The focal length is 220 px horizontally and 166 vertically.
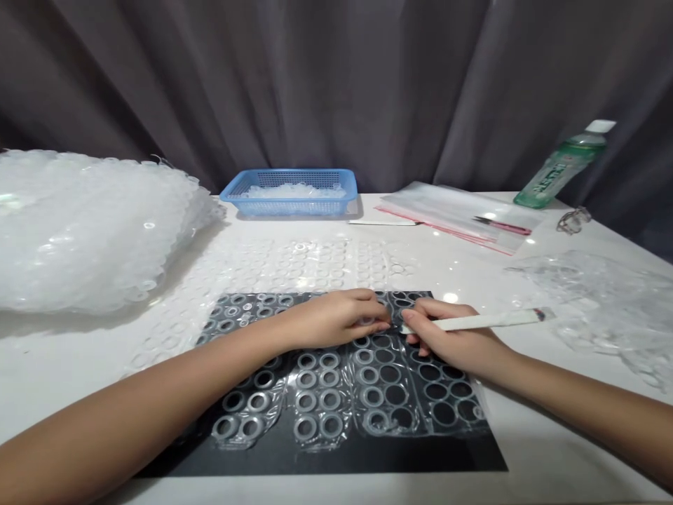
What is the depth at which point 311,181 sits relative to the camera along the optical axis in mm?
559

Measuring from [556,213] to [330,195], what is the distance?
0.497 m

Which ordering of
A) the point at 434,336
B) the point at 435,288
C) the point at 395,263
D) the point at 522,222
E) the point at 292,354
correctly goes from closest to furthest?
1. the point at 434,336
2. the point at 292,354
3. the point at 435,288
4. the point at 395,263
5. the point at 522,222

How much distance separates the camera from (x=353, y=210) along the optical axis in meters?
0.499

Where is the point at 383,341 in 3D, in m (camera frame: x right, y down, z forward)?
(0.055, 0.138, 0.263)

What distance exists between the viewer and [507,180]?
59.3cm

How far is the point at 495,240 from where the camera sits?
0.408 m

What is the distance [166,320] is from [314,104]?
53.6cm

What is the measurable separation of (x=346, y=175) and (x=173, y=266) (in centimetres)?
43.8

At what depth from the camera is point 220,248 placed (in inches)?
15.34

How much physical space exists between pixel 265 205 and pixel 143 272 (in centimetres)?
25.1

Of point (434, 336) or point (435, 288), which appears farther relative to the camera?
point (435, 288)

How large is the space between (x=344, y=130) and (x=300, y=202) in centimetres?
22.2

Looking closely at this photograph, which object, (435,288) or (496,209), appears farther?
(496,209)

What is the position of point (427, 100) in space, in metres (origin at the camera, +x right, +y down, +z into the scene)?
(0.171, -0.379, 0.417)

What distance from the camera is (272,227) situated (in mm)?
449

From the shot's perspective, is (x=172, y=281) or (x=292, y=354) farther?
(x=172, y=281)

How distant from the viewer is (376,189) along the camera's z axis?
22.32 inches

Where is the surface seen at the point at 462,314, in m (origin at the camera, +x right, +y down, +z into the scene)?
(0.119, 0.077, 0.212)

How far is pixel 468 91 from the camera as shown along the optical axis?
392 mm

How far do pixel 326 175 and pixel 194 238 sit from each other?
0.355 metres

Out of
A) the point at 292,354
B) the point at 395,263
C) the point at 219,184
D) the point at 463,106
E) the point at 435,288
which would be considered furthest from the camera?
the point at 219,184

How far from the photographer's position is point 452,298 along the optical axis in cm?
31.3
